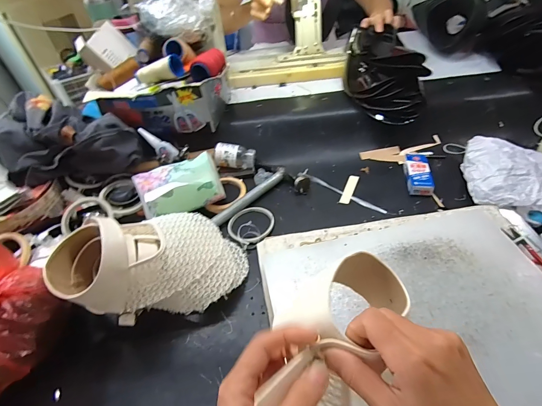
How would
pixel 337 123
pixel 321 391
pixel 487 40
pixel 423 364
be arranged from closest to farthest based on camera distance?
1. pixel 423 364
2. pixel 321 391
3. pixel 337 123
4. pixel 487 40

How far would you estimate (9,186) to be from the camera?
62.7cm

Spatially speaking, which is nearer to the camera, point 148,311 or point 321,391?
point 321,391

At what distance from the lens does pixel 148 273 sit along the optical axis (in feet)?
1.361

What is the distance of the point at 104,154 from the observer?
59.1 cm

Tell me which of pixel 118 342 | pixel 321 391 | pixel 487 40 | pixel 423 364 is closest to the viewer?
pixel 423 364

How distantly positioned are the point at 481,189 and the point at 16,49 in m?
2.124

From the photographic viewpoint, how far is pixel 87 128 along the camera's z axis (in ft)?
1.938

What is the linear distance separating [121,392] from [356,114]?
65.5 centimetres

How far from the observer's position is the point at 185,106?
0.630 m

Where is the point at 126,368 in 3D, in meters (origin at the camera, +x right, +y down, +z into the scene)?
(-0.192, 0.220, 0.407)

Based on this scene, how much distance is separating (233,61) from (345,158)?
558 mm

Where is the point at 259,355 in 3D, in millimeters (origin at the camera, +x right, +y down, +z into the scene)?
(-8, 107, 215)

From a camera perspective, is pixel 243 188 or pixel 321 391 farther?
pixel 243 188

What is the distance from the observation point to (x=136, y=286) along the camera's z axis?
0.411 metres

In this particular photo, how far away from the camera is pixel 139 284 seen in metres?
0.413

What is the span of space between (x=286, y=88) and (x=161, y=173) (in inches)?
17.16

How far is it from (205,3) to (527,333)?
2.677 feet

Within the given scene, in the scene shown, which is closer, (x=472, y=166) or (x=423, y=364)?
(x=423, y=364)

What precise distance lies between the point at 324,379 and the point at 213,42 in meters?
0.837

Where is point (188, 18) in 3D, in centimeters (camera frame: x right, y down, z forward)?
(-18.3, -41.2, 68.6)

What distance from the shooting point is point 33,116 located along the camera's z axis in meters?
0.598

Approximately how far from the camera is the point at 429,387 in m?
0.183
